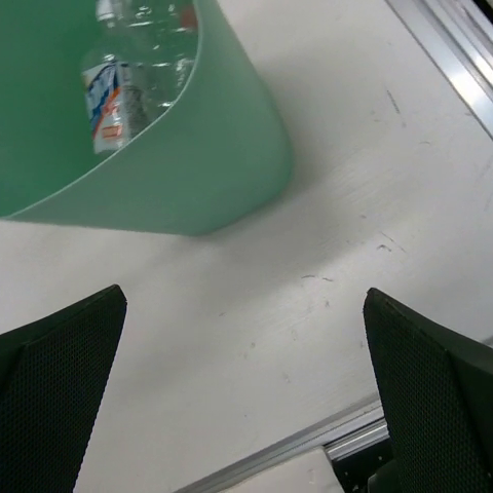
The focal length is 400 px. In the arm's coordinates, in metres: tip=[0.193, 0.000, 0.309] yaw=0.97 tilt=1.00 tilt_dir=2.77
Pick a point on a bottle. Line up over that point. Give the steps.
Bottle: pixel (119, 108)
Spot straight below the gripper: (346, 287)
Offset right in the image ≈ -0.169 m
Offset up in the image ≈ 0.152 m
Image right, in the arm's axes = (cos(yaw), sin(yaw)) = (cos(0.97), sin(0.97)) = (0.565, 0.825)
Image up, in the arm's axes = (-sin(yaw), cos(yaw)) = (-0.825, 0.565)
Move = offset right × image right + offset up × image up = -0.169 × (0.565, 0.825) + 0.152 × (-0.825, 0.565) = (-0.221, -0.054) m
Target = tip + move = (0.193, 0.000) + (-0.221, -0.054) = (-0.028, -0.054) m
Distance to move = √((-0.221)² + (-0.054)²) = 0.228 m
Lined up before moving (within 0.02 m)? 0.228 ≥ 0.02, so no
